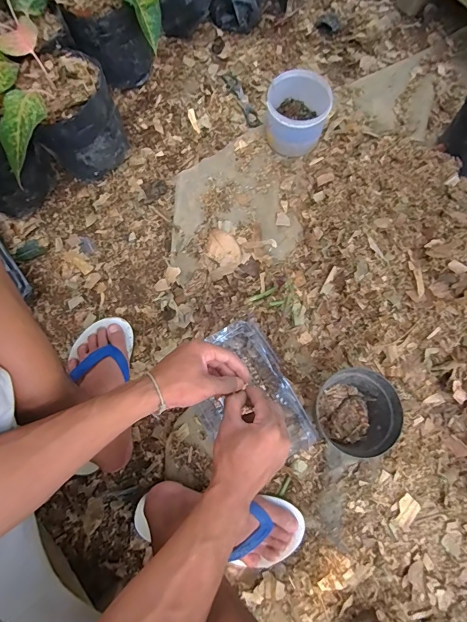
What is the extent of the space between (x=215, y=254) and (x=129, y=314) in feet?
0.65

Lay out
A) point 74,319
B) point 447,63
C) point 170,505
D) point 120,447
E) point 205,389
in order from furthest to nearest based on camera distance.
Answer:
point 447,63, point 74,319, point 120,447, point 170,505, point 205,389

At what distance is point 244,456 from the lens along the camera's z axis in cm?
41.9

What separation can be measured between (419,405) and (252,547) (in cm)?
35.2

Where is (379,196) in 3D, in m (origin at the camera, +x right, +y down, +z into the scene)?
(0.284, -0.223, 0.729)

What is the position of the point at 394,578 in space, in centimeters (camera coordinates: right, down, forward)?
(24.8, 41.2, 57.9)

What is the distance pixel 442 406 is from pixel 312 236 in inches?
14.93

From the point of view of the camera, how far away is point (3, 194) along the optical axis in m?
0.69

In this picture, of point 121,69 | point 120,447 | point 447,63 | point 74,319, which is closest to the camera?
point 120,447

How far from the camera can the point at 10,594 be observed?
1.192 feet

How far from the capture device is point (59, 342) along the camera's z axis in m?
0.69

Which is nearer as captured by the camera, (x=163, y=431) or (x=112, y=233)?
(x=163, y=431)

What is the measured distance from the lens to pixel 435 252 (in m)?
0.63

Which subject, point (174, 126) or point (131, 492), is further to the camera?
point (174, 126)

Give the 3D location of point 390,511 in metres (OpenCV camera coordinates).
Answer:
(0.247, 0.317, 0.593)

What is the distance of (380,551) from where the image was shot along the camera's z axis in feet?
1.91

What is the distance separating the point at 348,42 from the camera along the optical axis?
952 millimetres

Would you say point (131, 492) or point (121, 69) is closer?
point (131, 492)

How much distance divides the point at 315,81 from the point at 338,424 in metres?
0.65

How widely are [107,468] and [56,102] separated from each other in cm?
61.8

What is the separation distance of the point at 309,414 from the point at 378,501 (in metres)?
0.17

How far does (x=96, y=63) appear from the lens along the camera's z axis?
0.68 metres

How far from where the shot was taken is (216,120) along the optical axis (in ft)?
2.69
